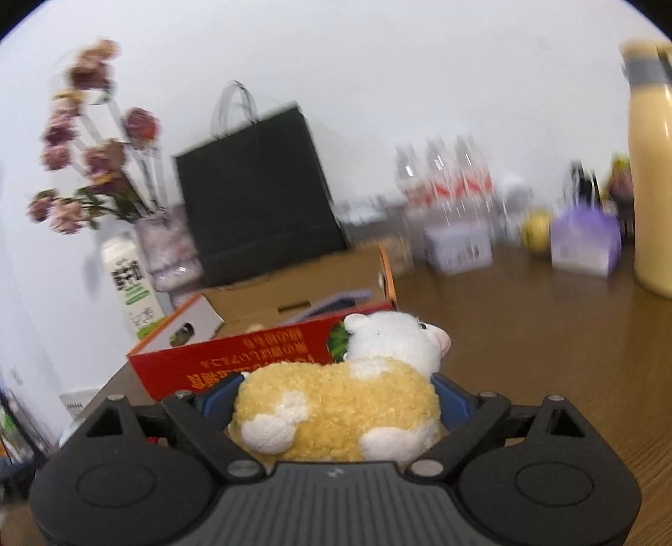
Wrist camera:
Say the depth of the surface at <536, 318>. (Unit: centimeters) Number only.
29.3
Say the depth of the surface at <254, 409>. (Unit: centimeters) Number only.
10.4
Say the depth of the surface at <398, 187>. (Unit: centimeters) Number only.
56.7
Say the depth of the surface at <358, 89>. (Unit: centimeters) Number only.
50.0
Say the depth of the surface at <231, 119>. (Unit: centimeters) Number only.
52.6
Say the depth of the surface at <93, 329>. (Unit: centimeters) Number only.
71.8
